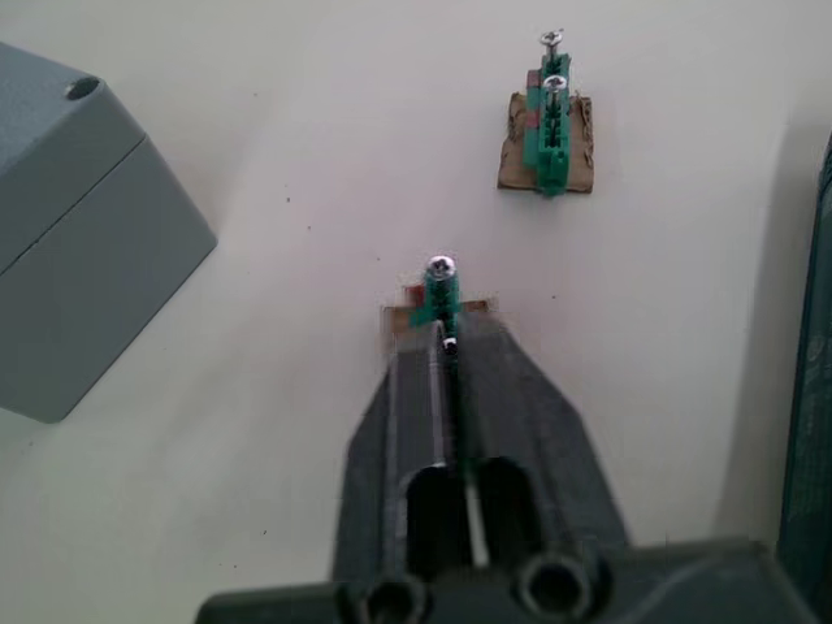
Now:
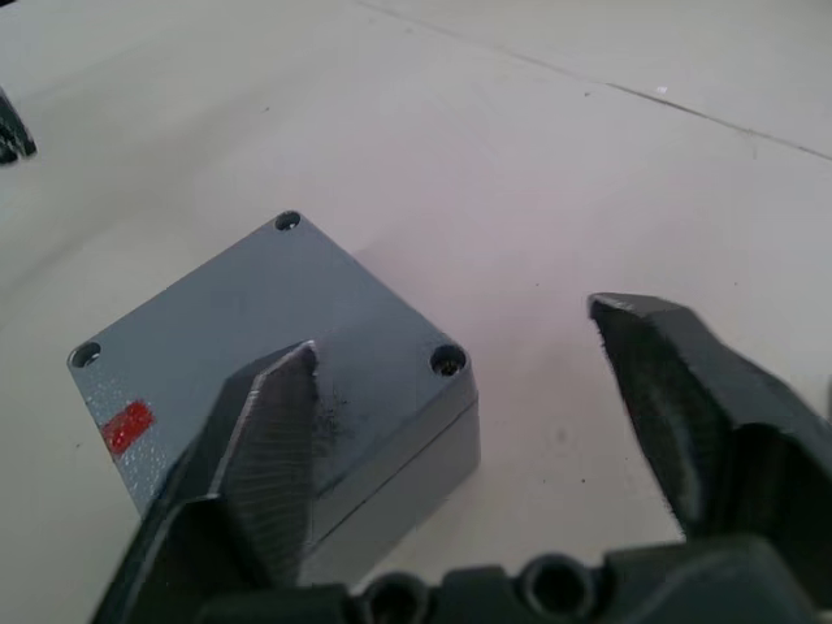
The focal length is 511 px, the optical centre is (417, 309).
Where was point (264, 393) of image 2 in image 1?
on the gripper
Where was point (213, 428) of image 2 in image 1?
on the gripper
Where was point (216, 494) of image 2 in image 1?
on the gripper
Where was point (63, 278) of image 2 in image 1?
out of view
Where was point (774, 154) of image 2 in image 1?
out of view
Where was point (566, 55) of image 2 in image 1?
out of view
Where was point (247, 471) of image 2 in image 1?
on the gripper
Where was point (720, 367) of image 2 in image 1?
on the gripper
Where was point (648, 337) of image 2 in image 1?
on the gripper
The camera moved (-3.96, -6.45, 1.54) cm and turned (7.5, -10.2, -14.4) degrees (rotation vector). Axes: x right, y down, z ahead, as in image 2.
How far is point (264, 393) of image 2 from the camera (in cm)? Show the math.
Same point in image 1: it moves with the camera, so can't triangulate
Estimated depth ≈ 8.1 cm
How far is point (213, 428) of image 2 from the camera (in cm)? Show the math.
Same point in image 1: it moves with the camera, so can't triangulate
Estimated depth ≈ 7.1 cm
